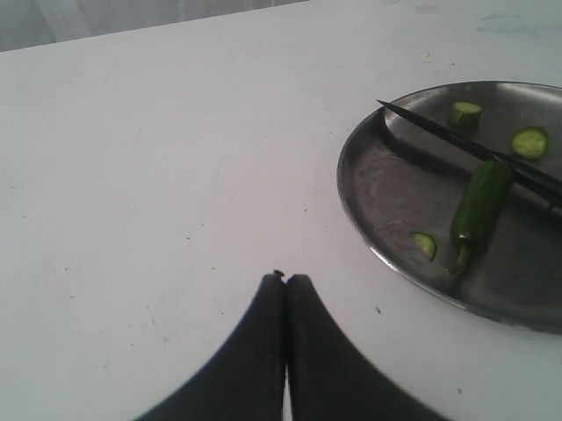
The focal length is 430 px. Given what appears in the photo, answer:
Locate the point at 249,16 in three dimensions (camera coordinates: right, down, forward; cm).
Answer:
(-4.6, -26.9, 66.8)

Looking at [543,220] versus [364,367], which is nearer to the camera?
[364,367]

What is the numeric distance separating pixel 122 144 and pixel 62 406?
0.827 feet

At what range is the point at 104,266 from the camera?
0.303 meters

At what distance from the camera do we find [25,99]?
511mm

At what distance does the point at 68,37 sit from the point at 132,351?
0.645 m

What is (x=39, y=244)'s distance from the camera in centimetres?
32.5

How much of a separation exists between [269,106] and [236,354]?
393mm

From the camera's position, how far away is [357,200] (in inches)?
12.87

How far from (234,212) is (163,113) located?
18.5 centimetres

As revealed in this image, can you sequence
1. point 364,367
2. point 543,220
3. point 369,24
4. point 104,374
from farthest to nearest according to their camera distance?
point 369,24
point 543,220
point 104,374
point 364,367

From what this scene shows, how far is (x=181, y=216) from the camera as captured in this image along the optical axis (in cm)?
33.5

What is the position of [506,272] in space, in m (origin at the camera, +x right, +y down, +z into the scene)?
(0.138, 0.050, 0.267)

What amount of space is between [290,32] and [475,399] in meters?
0.509

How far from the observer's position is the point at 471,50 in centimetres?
49.8

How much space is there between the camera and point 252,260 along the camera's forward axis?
0.967 feet

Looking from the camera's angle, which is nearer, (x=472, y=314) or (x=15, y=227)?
(x=472, y=314)

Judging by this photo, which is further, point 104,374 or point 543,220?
point 543,220

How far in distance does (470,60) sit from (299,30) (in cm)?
23.3

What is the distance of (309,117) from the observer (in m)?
0.428

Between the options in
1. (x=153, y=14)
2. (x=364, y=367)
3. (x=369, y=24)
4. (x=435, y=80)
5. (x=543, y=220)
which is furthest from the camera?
(x=153, y=14)

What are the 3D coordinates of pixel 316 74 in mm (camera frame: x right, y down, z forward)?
(42, -133, 496)

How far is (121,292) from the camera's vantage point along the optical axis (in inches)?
11.15
